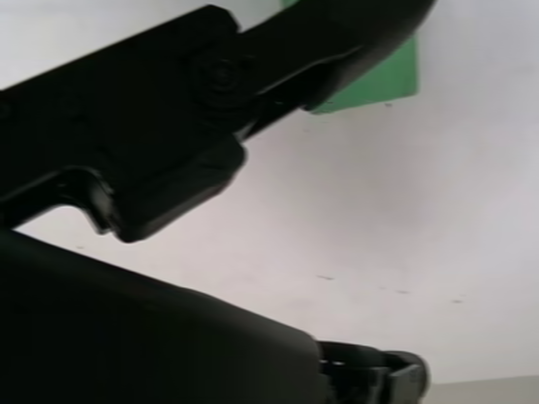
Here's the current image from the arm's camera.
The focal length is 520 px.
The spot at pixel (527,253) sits 317 millimetres from the camera.
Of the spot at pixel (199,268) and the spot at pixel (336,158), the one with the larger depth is the spot at pixel (199,268).
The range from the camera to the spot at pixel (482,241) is 312 millimetres.
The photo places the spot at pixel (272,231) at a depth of 313 millimetres.
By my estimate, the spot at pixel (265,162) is 282 millimetres from the camera.
